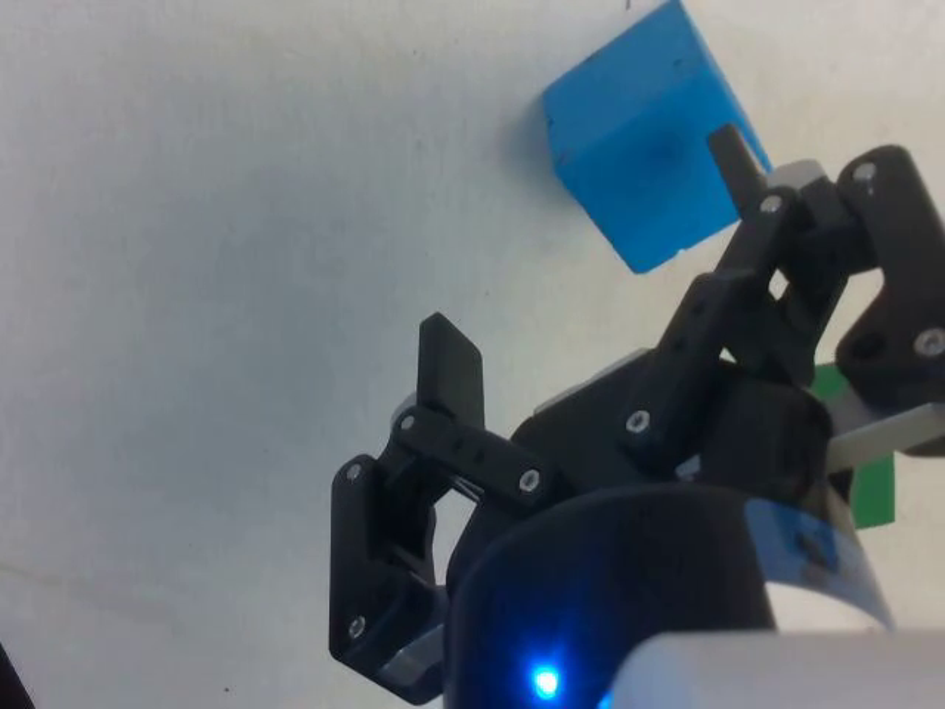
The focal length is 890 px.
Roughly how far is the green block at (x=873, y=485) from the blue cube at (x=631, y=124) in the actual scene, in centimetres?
Straight line: 18.8 cm.

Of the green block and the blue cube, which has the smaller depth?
Going with the blue cube.

